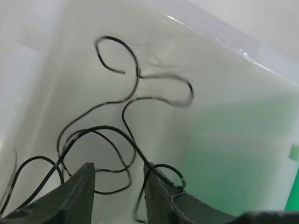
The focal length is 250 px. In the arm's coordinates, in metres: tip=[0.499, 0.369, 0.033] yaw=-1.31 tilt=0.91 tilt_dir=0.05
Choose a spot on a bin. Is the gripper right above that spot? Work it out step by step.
Bin: at (246, 115)
Where the gripper would land: (113, 164)
Error right in the image: about 0.055 m
Error up in the image: about 0.029 m
Image right, in the arm's axes = (cos(yaw), sin(yaw)) = (cos(-1.31), sin(-1.31)) = (0.258, -0.966)
Image up, in the arm's axes = (-sin(yaw), cos(yaw)) = (0.966, 0.258)
Move = error right * image right + error up * image up = 0.055 * (0.258, -0.966) + 0.029 * (0.966, 0.258) = (0.042, -0.046) m
Target = tip + move = (0.499, 0.369) + (0.042, -0.046) = (0.541, 0.323) m
Length of the move = sqrt(0.042^2 + (-0.046)^2) = 0.062 m
Lined up (within 0.02 m)? 0.062 >= 0.02, so no
